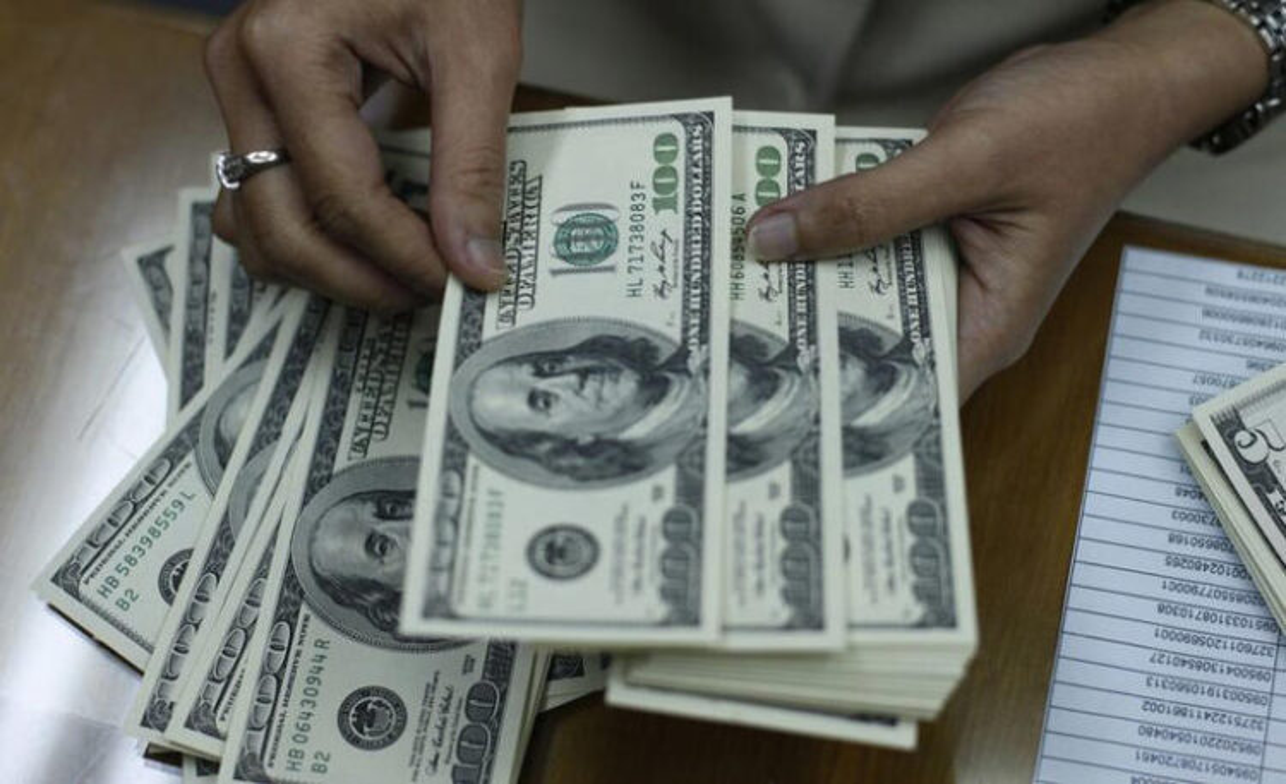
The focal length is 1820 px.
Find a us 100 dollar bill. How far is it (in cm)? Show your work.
Pixel: (587, 393)
Opposite edges: (540, 635), (643, 105)
Size in the image = sqrt((643 - 540)^2 + (635 - 105)^2) = 540 px
Real size ≈ 14.0 cm
Distance = focal length * real size / size in the image = 1820 * 14.0 / 540 = 47.2 cm
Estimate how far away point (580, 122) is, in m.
0.513
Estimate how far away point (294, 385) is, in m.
0.546
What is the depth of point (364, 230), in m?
0.496
